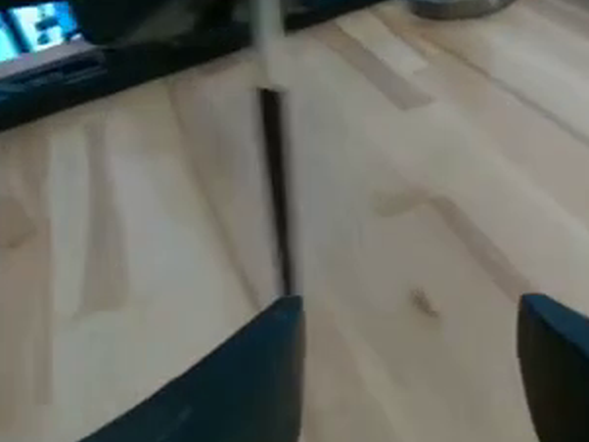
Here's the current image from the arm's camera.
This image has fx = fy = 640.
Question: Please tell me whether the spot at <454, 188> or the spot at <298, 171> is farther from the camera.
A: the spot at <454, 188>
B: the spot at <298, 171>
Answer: B: the spot at <298, 171>

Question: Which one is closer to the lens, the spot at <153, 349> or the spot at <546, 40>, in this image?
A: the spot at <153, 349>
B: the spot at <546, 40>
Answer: A: the spot at <153, 349>

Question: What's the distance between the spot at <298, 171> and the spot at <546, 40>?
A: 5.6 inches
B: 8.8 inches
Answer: B: 8.8 inches

